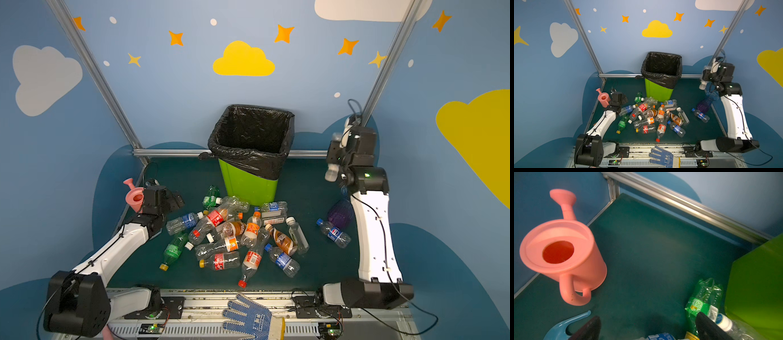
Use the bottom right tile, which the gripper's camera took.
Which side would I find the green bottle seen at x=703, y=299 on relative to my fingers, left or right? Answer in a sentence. To line up with the green bottle seen at x=703, y=299, the gripper must shift right.
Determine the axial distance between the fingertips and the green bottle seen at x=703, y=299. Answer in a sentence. Along the gripper's pointing direction, the green bottle seen at x=703, y=299 lies ahead of the fingertips by 0.110 meters.
